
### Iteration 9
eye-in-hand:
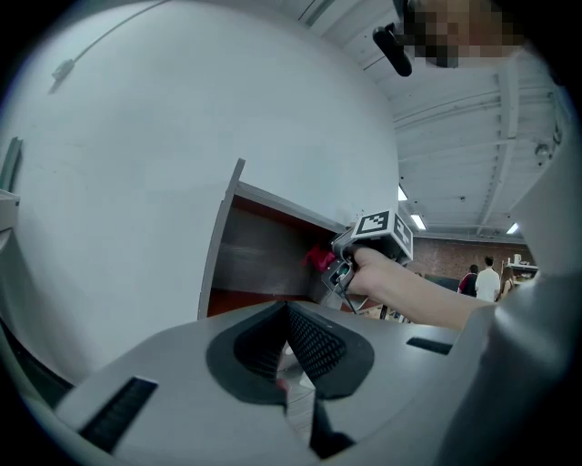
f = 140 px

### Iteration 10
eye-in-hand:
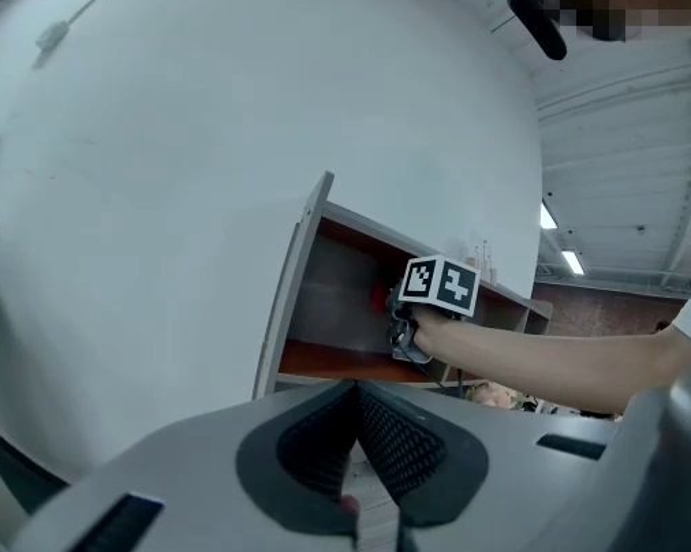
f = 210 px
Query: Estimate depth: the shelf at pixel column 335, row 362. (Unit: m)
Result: ~0.332 metres.
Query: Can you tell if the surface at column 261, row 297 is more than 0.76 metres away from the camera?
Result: No.
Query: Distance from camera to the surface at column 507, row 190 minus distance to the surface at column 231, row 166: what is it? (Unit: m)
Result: ~0.280 metres.
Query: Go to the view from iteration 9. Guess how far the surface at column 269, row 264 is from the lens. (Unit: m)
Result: ~0.363 metres.
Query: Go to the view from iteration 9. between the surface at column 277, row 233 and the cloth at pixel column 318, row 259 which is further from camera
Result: The surface at column 277, row 233.
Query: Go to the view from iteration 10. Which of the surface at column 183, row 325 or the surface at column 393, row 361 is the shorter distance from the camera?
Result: The surface at column 183, row 325.
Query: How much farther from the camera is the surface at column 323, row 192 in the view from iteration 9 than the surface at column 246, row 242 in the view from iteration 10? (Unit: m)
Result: 0.113 metres.
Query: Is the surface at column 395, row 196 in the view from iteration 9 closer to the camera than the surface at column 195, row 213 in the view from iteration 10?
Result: No.
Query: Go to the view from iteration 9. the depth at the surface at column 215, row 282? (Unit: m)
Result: ~0.292 metres.
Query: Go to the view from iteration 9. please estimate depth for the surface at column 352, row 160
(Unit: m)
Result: ~0.540 metres.
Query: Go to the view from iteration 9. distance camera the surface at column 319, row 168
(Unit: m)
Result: ~0.446 metres.
